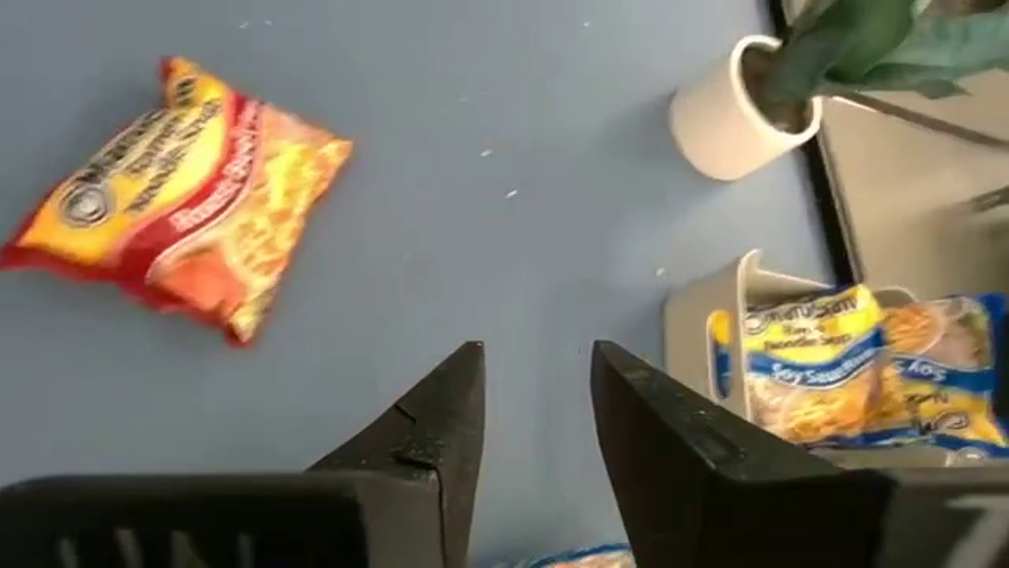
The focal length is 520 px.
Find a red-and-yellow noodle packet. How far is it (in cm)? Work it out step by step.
Location: (174, 220)
Endpoints: (131, 291), (231, 89)
Span in the image = sqrt((231 - 131)^2 + (291 - 89)^2) = 225 px
Physical span: about 11.2 cm
Distance from the camera = focal length * physical span / span in the image = 520 * 11.2 / 225 = 25.9 cm
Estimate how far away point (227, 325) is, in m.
0.253
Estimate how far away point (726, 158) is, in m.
0.431
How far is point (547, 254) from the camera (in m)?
0.373
